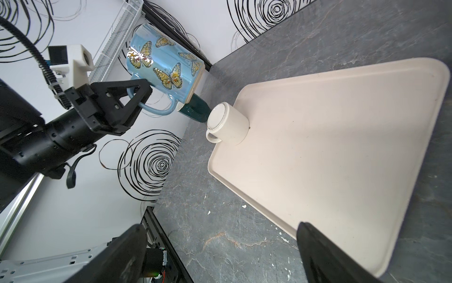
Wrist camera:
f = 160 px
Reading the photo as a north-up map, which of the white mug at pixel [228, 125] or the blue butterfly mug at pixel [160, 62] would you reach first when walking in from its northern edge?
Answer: The blue butterfly mug.
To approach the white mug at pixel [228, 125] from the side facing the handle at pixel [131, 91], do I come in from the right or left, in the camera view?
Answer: Left.
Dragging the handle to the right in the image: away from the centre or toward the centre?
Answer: Toward the centre.
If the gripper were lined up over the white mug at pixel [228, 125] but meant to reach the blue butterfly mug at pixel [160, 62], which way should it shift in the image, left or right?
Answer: Left.
